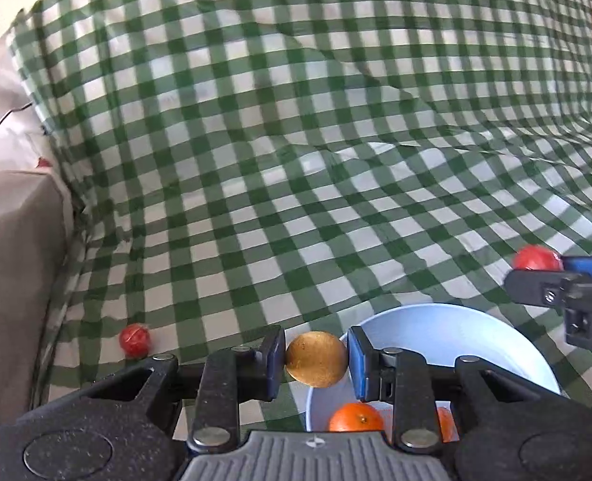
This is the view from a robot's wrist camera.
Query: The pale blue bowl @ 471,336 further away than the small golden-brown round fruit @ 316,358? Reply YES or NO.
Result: YES.
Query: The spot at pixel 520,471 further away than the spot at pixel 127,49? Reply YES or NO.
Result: NO.
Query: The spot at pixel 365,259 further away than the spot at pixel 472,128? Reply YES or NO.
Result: NO.
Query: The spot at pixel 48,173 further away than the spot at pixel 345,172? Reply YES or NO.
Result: NO.
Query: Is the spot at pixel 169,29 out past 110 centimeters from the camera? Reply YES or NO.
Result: NO.
